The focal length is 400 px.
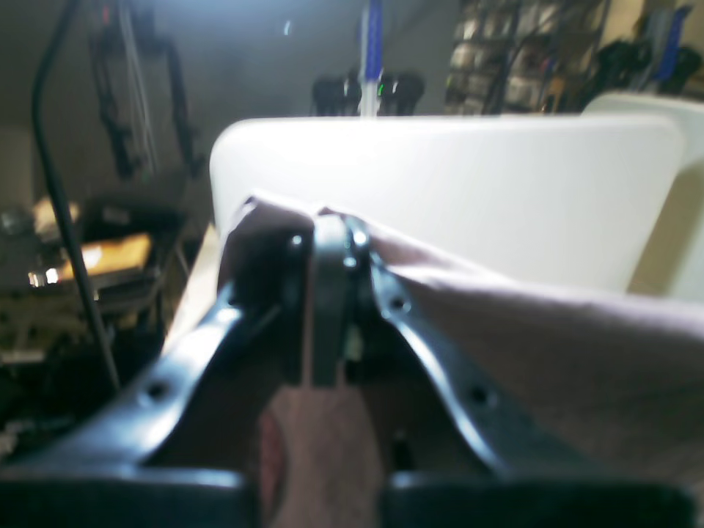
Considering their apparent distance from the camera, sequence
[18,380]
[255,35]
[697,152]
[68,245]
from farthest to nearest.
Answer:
[255,35]
[18,380]
[697,152]
[68,245]

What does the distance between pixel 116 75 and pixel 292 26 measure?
114.9 cm

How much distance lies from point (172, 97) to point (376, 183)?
1074 mm

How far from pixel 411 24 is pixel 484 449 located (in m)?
2.892

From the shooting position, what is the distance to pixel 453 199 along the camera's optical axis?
25.63 inches

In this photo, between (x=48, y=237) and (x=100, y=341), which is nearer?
(x=100, y=341)

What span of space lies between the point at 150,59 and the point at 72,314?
52.92 inches

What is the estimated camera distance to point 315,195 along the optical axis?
0.619 m

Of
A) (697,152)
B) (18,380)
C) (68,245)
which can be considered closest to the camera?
(68,245)

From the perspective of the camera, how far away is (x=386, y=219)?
0.653 m

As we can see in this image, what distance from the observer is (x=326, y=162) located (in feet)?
1.958

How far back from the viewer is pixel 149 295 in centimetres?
84.1

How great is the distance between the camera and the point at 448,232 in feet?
2.228

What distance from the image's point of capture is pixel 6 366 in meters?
1.124

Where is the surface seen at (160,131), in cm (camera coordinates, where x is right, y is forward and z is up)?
(-69.9, 139.7, 48.2)

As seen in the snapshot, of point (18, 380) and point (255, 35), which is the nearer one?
point (18, 380)

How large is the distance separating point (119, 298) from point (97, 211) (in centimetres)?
24.1

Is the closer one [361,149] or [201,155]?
[361,149]

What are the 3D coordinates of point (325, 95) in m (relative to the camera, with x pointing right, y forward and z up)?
(-0.094, 1.391, 0.587)

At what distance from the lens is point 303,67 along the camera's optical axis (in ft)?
7.025

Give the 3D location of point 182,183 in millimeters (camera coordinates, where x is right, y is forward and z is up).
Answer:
(-488, 1106, 230)

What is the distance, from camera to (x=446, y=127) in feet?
1.949

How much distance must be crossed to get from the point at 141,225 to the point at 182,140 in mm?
575
